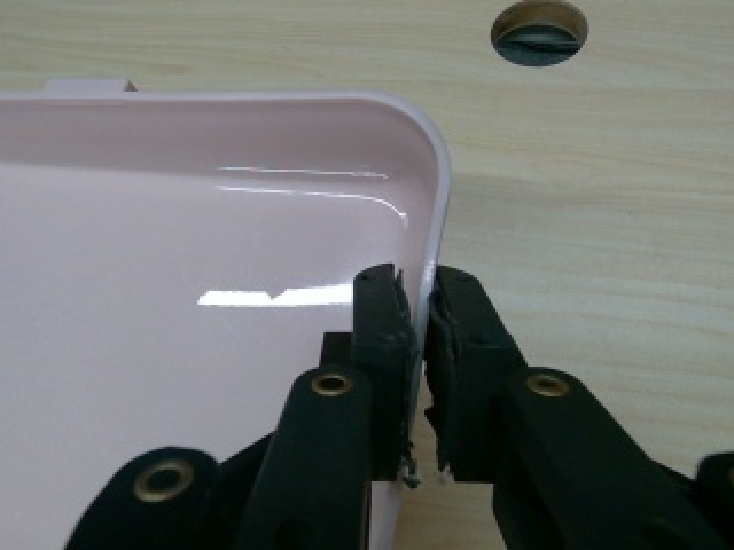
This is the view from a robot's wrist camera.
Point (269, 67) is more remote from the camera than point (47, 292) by 11 centimetres.
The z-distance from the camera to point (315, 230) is 17 centimetres.
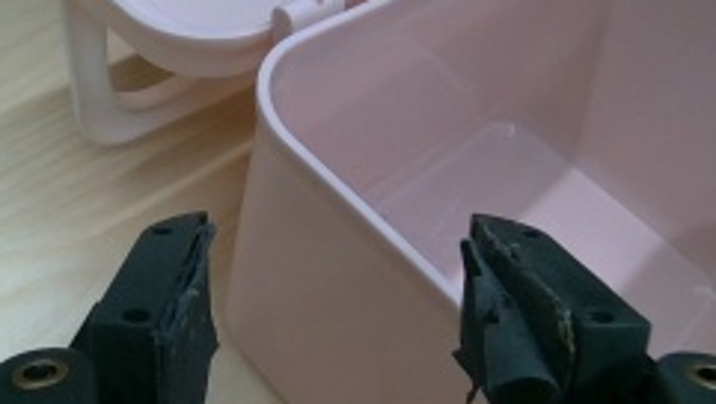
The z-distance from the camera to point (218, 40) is 18 centimetres.
